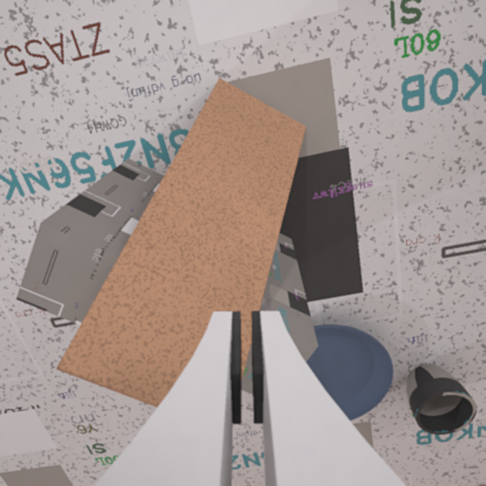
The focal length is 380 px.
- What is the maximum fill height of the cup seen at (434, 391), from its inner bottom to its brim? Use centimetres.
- 4 cm.
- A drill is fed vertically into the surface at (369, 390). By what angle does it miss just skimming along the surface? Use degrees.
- 47°.
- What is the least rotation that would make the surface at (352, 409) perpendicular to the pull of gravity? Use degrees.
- 49°.
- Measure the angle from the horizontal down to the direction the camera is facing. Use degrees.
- 65°.
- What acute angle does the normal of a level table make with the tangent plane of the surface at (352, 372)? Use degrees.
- 90°.
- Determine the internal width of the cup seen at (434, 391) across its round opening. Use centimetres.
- 4 cm.
